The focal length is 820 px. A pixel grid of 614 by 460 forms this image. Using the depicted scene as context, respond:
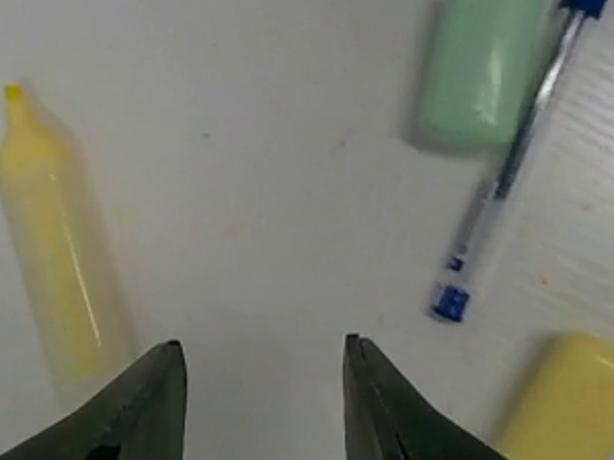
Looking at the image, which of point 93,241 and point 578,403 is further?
point 93,241

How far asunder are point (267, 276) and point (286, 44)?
0.208 feet

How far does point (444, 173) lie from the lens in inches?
8.39

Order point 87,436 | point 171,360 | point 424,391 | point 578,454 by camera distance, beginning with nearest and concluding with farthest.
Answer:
point 87,436 < point 171,360 < point 578,454 < point 424,391

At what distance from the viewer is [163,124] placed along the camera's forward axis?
0.228m

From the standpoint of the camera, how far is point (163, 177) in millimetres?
227

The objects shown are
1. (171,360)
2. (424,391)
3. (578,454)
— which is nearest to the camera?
(171,360)

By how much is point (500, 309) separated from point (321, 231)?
51 mm

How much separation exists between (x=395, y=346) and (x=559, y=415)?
45 mm

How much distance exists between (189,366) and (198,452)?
24 mm

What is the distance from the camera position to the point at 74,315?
0.222 metres

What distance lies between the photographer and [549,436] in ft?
0.629

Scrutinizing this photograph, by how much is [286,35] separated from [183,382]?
0.365ft

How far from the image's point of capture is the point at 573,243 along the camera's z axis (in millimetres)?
206

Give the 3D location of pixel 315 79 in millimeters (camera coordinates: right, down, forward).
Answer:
(2, -41, 221)

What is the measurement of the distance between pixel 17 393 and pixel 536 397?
14.5cm

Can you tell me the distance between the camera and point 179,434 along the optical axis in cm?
14.1

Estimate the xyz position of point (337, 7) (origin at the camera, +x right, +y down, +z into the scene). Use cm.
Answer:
(0.8, -6.0, 22.0)

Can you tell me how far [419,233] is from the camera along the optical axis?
21.4cm

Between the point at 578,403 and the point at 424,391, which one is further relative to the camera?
the point at 424,391

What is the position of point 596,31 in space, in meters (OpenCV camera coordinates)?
(0.073, -0.050, 0.207)

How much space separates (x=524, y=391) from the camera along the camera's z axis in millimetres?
207

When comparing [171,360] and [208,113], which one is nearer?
[171,360]
